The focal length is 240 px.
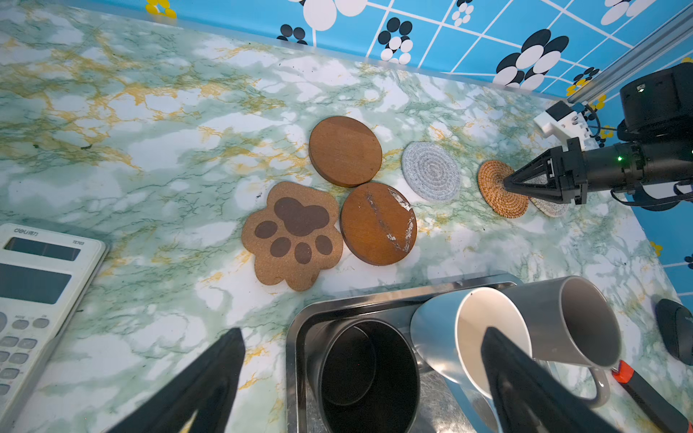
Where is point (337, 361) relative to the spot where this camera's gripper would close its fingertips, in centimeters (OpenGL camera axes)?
(-2.4, -10.6, -15.8)

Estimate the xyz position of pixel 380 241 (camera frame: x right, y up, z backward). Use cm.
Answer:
(2.5, -5.0, -31.9)

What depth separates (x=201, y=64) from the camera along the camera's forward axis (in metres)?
0.345

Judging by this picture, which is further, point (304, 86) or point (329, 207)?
point (304, 86)

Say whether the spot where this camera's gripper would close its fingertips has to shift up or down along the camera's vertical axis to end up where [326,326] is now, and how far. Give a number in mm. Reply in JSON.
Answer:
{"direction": "down", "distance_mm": 79}

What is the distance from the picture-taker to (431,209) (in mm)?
376

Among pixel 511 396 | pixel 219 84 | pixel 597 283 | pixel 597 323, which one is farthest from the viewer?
pixel 597 283

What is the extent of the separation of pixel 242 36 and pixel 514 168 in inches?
20.89

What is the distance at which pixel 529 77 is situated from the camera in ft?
1.980

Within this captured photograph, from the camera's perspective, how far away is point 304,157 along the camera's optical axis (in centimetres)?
34.2

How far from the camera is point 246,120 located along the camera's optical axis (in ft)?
1.099

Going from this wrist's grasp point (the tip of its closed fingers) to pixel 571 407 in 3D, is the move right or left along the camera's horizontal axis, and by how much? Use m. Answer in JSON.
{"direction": "right", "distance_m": 0.052}

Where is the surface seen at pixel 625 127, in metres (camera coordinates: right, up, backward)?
(0.360, 0.093, -0.330)

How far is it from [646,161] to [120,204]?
2.013ft

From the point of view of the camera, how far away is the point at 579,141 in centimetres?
33.1

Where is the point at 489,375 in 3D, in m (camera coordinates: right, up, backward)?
(0.047, -0.060, -0.089)

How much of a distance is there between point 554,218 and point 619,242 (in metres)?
0.170

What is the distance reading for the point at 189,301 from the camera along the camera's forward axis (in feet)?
0.797

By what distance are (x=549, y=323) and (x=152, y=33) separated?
594 mm

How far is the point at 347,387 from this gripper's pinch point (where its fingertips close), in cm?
19.8

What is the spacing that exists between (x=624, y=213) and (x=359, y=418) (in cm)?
67.1

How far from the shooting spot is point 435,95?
480 mm

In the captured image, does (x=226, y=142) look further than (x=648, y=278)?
No

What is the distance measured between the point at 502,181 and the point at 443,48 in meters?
0.284

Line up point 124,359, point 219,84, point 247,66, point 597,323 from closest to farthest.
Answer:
1. point 124,359
2. point 597,323
3. point 219,84
4. point 247,66

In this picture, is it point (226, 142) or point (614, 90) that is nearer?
point (226, 142)

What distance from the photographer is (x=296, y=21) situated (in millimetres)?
417
